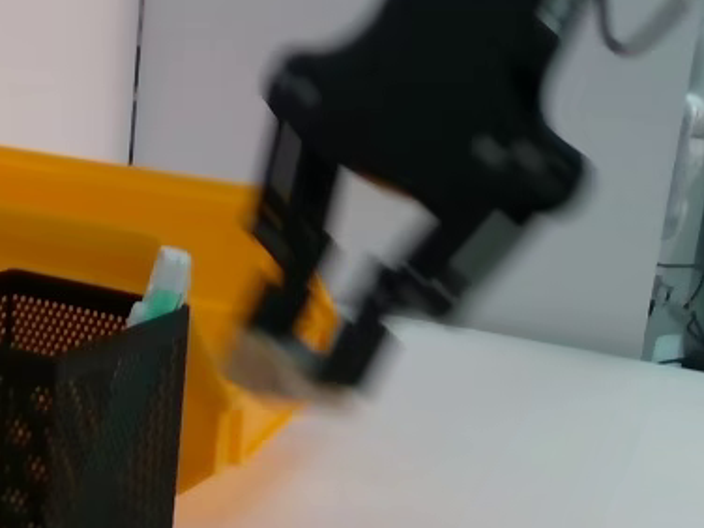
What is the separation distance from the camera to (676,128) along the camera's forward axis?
768 millimetres

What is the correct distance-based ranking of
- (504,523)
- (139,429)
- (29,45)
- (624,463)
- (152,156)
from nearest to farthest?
(139,429) < (504,523) < (624,463) < (29,45) < (152,156)

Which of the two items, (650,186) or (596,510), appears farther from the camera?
(650,186)

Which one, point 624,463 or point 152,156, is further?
point 152,156

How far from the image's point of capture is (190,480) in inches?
17.46

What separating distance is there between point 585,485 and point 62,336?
0.895ft

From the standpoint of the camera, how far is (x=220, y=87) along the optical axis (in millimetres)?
850

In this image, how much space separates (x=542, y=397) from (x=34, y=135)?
0.374 m

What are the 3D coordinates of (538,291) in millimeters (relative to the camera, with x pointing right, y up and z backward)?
(133, -20, -812)

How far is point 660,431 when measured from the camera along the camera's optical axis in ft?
2.097

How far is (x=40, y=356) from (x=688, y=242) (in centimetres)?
235.0

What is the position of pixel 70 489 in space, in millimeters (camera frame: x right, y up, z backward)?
(-80, -64, -330)

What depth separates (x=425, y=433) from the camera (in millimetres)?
595

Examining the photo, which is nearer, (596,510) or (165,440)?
(165,440)

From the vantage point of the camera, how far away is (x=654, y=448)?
2.002 feet

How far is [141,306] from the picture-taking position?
37.2 cm

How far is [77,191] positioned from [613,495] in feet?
0.987

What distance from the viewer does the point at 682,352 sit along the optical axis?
2.584 meters

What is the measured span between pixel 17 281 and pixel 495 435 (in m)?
0.294

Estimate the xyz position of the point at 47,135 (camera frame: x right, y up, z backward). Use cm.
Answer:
(-20.4, 8.6, -78.1)

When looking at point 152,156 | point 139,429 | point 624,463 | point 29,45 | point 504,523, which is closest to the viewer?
point 139,429

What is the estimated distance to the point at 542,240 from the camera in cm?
80.5

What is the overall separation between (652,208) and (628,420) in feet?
0.619
